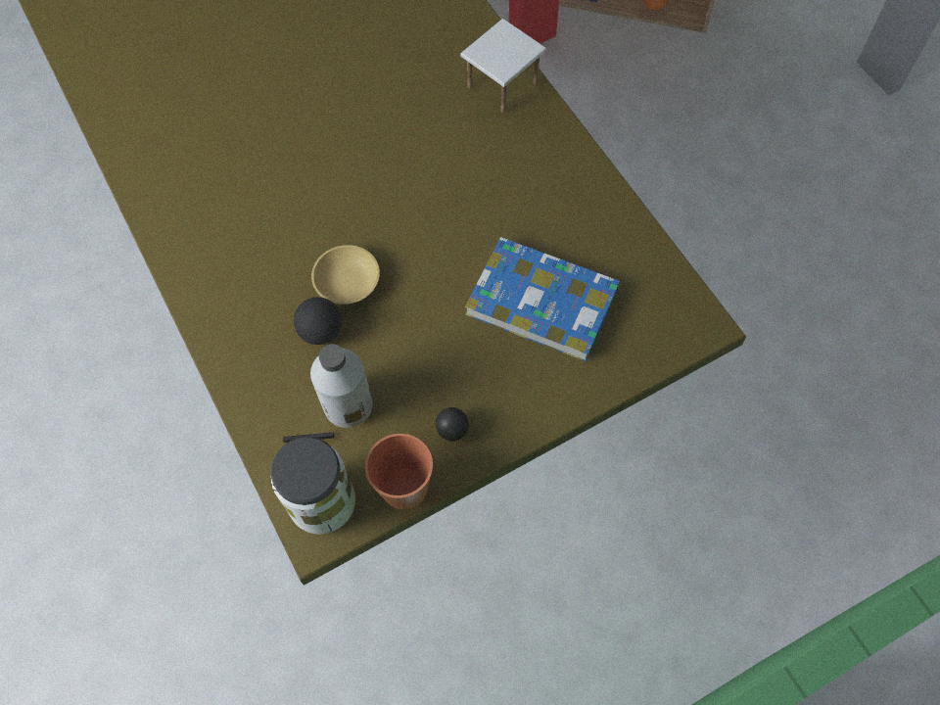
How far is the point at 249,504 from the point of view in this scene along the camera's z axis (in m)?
2.06

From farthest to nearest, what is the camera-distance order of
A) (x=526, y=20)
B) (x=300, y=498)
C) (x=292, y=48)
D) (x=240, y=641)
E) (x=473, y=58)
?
(x=526, y=20)
(x=240, y=641)
(x=292, y=48)
(x=473, y=58)
(x=300, y=498)

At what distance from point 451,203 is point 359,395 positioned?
0.36 metres

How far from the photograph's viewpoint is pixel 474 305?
131.2cm

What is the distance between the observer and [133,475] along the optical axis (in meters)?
2.09

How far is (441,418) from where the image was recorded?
1225mm

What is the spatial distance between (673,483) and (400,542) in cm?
58.5

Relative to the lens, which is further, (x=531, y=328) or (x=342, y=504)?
(x=531, y=328)

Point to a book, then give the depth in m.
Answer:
(542, 299), 1.314 m

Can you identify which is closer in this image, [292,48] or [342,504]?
[342,504]

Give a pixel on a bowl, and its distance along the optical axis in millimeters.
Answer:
(345,274), 1357 millimeters

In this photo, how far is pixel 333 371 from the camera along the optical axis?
1147mm

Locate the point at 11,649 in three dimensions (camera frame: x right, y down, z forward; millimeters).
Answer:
(-910, 590, 1939)

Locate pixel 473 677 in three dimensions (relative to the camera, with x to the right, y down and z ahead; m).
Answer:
(0.007, 0.631, 1.900)

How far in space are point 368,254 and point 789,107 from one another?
5.125 ft

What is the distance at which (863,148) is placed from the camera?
242.7 centimetres

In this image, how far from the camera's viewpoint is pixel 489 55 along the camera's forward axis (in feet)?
4.69

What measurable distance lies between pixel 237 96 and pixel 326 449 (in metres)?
0.67

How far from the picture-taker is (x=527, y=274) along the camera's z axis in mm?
1331
